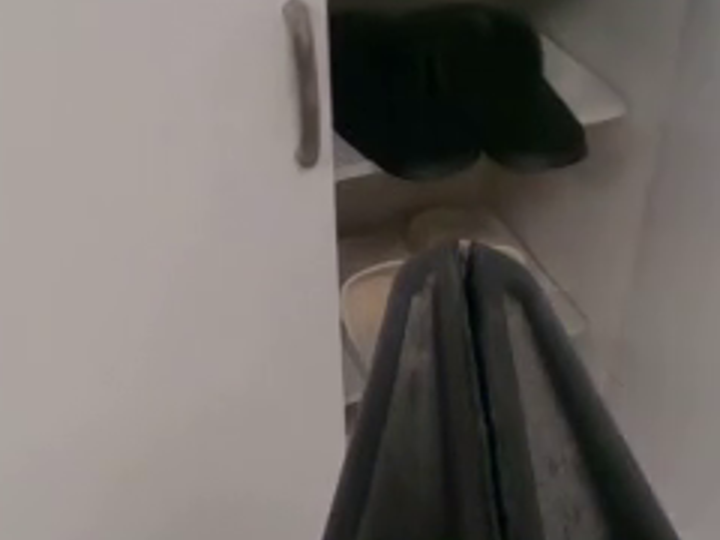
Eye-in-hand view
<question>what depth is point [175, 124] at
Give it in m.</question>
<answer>about 0.449 meters</answer>
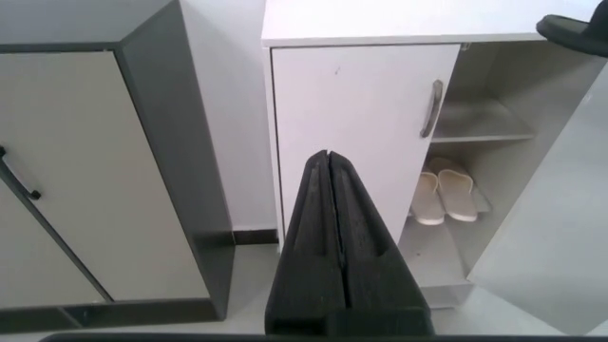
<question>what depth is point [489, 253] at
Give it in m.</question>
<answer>about 0.673 meters</answer>
